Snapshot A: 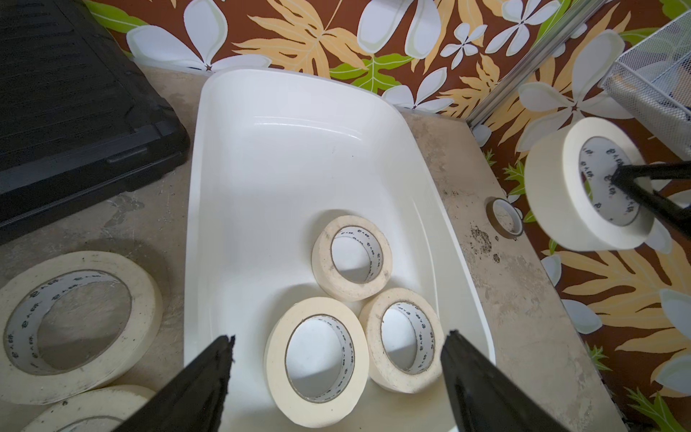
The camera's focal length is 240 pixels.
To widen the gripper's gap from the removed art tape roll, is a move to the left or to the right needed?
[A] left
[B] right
[A]
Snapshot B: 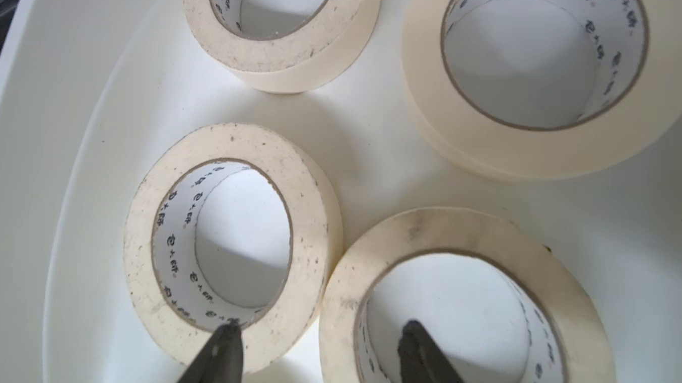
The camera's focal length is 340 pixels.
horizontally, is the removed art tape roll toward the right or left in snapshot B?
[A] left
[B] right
[A]
